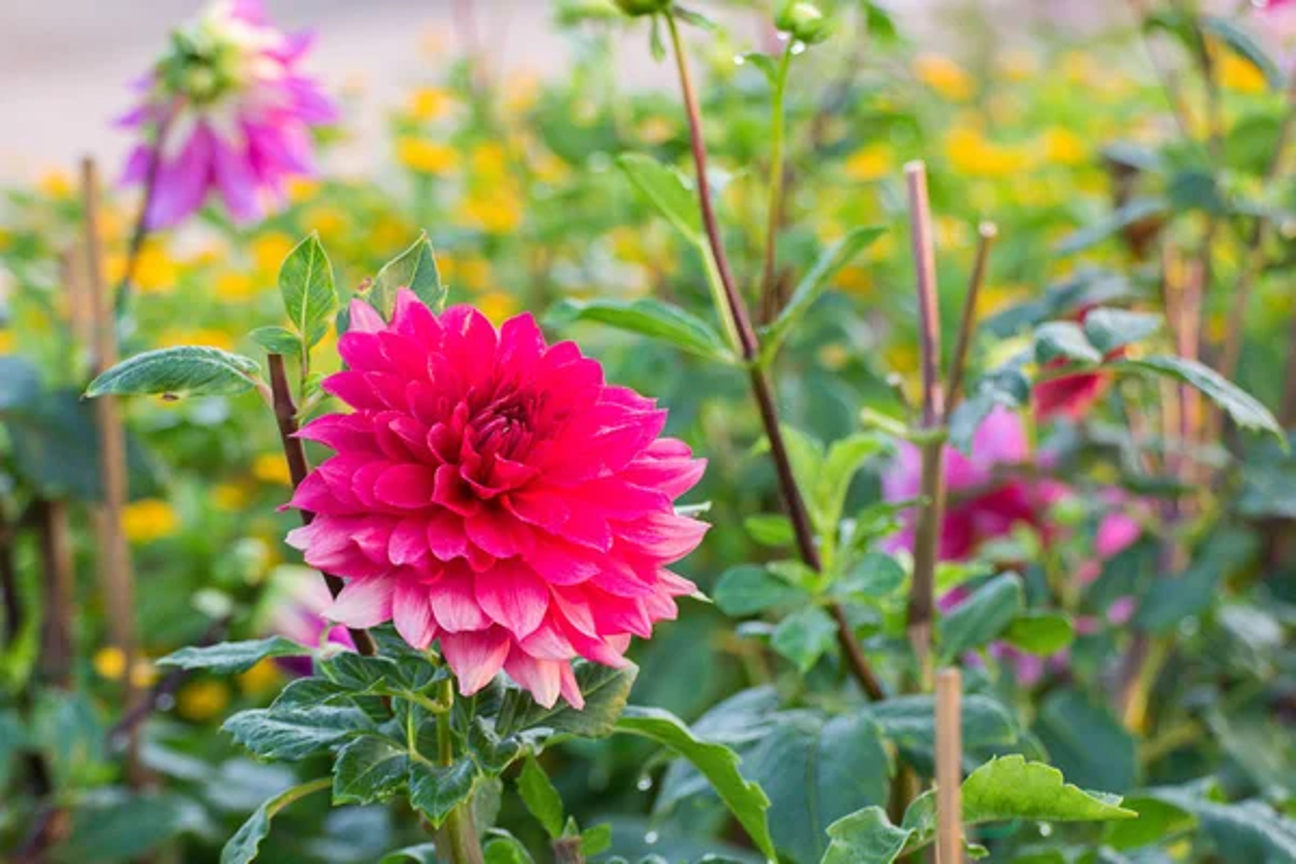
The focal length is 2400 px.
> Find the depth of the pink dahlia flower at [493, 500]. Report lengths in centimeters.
83.0
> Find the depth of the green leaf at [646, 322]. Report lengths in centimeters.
98.9
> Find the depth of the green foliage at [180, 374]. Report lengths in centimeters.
83.3
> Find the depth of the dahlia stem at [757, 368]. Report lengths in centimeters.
99.7
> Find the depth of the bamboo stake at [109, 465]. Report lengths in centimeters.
127.4
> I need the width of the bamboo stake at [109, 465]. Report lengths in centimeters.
1.2
